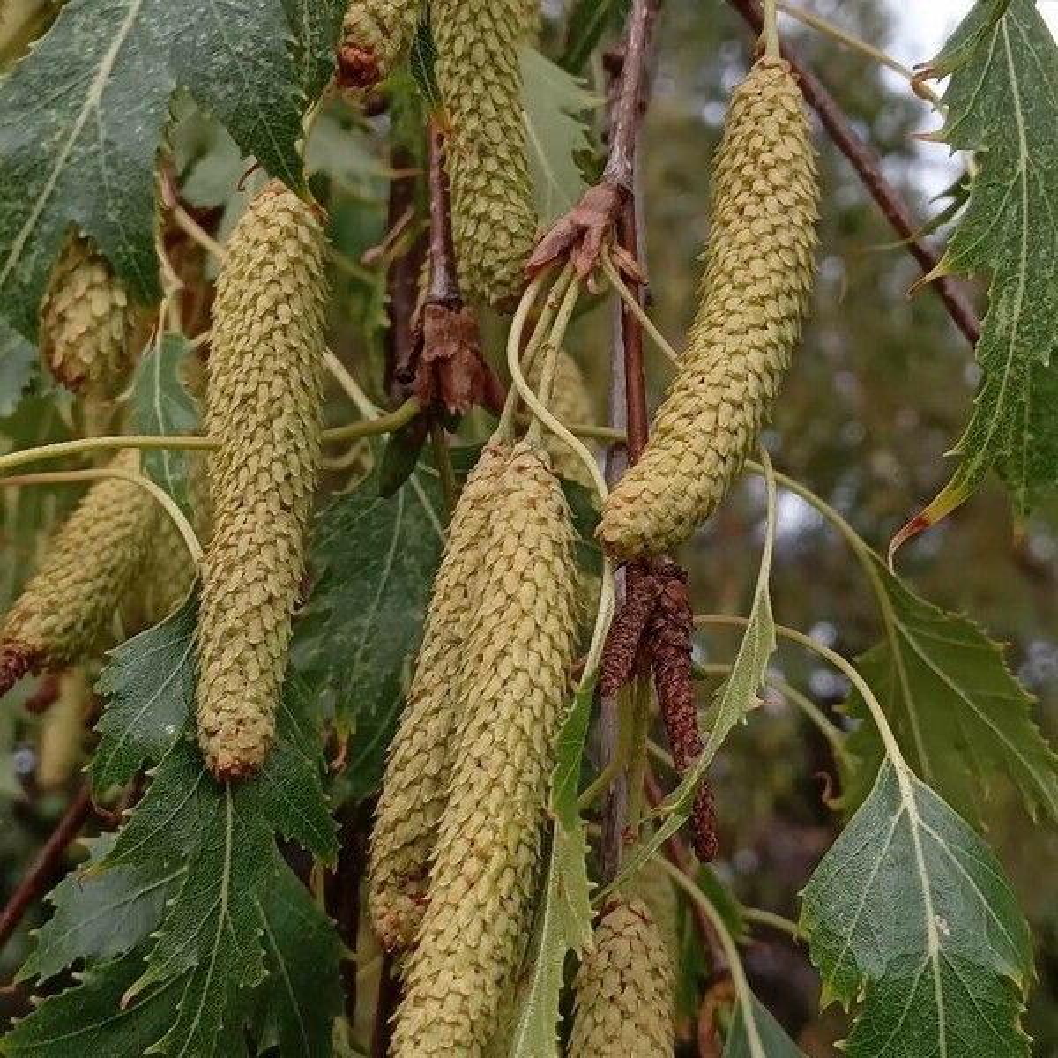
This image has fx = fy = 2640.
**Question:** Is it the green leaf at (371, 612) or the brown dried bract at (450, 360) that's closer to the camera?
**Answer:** the brown dried bract

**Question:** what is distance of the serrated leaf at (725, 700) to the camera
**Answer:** 13.4 cm

